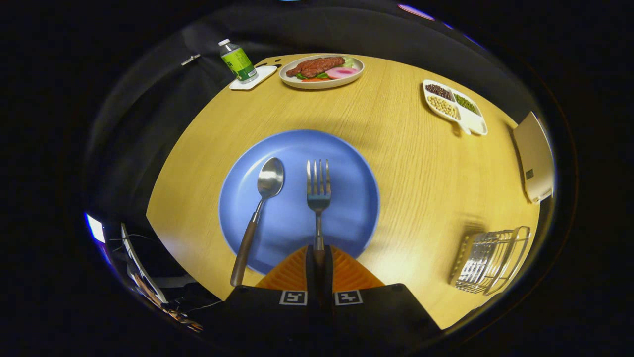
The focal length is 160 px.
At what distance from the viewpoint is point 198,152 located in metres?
0.27

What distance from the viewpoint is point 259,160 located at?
0.715 feet

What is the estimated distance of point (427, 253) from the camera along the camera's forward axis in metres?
0.15

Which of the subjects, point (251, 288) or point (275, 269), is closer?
point (251, 288)

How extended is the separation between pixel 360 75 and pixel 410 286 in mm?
430

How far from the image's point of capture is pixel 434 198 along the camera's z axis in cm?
17.3

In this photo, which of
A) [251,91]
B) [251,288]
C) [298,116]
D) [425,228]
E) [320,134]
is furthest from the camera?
[251,91]

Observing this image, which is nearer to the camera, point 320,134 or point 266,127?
point 320,134

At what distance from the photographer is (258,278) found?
0.17 meters

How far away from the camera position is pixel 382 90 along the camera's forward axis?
257 millimetres

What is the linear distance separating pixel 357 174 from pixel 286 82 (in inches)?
11.23

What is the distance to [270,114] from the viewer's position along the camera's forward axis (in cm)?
27.0

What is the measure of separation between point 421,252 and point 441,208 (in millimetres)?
70

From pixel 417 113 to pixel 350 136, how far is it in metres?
0.14

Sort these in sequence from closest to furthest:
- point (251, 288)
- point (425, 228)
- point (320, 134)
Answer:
point (251, 288), point (425, 228), point (320, 134)

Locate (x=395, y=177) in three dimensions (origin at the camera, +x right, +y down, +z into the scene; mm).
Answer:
(94, -11, 193)

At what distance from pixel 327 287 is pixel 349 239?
0.10 m

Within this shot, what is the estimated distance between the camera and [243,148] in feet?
0.82

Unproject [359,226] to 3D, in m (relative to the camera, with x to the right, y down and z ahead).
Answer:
(0.042, 0.052, 0.170)

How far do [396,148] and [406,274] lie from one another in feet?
0.63

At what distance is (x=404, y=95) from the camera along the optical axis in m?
0.25

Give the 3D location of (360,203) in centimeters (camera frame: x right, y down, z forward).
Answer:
(4.5, 2.3, 18.1)

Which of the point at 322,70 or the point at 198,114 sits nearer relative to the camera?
the point at 322,70
